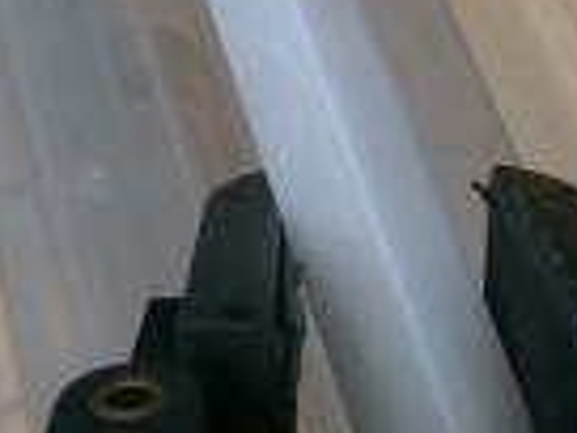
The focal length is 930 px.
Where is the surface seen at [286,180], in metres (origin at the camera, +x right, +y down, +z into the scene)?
(0.000, -0.004, 0.102)

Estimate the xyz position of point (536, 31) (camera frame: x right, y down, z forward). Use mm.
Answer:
(101, -75, 368)

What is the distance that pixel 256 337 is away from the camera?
0.077 meters

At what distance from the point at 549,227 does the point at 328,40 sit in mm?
31

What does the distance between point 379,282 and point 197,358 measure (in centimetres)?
2.3

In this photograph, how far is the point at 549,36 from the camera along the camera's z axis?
36.7 cm

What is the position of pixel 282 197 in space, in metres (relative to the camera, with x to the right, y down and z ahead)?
(-0.001, -0.002, 0.103)

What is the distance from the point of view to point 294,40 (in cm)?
10.2

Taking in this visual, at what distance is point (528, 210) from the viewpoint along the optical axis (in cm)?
9.3

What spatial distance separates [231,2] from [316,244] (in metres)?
0.035

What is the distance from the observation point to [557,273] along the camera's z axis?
3.19 inches

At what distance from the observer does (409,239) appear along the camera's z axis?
0.304 ft

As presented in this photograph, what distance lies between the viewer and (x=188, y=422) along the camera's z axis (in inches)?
2.67

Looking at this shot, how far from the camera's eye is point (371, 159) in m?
0.095

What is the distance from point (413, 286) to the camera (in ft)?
0.299
